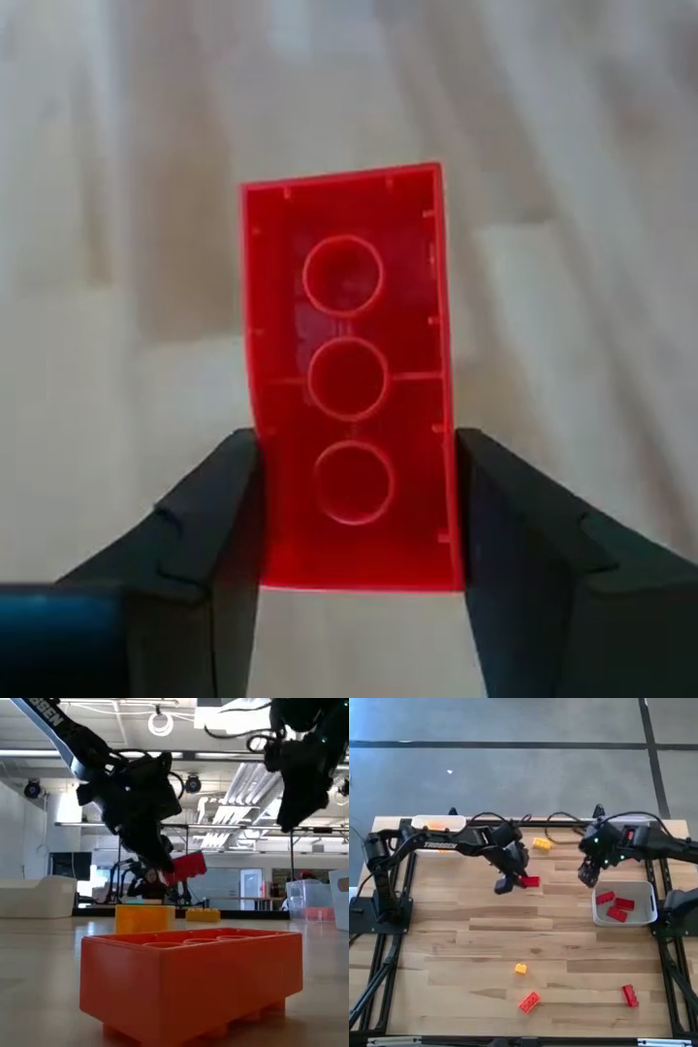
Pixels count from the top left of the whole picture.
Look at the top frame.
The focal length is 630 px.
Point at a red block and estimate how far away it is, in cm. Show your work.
Location: (352, 378)
Edges: (339, 175), (360, 590)
Apparent size = sqrt((360 - 339)^2 + (590 - 175)^2) = 416 px
Actual size: about 6.5 cm
Depth = focal length * actual size / apparent size = 630 * 6.5 / 416 = 9.8 cm
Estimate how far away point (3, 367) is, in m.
0.179
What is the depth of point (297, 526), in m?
0.098
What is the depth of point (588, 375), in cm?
21.9
